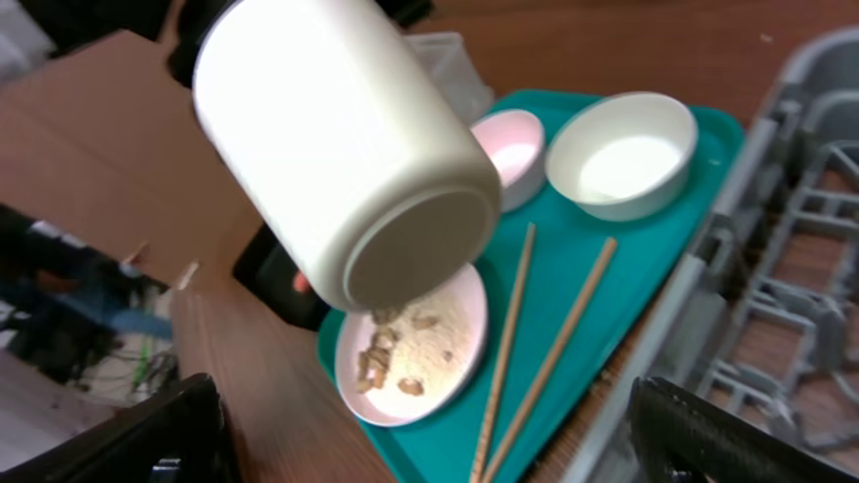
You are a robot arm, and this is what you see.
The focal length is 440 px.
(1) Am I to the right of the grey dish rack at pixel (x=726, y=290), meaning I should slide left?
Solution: No.
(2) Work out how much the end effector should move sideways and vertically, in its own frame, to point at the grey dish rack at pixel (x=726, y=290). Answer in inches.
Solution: 7.4 in right, 2.8 in down.
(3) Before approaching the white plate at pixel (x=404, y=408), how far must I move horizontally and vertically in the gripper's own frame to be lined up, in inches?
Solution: 0.8 in left, 9.4 in down.
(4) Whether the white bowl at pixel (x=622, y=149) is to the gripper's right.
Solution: Yes.
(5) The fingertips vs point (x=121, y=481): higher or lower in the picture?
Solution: Higher.
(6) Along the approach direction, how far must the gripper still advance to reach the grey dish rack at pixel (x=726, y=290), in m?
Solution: 0.163 m.
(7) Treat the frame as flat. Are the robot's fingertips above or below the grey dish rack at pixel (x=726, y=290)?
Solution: Below.
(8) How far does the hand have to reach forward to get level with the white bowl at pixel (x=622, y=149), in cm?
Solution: 30.0 cm.
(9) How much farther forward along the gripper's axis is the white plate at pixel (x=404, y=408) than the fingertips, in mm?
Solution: 229 mm.
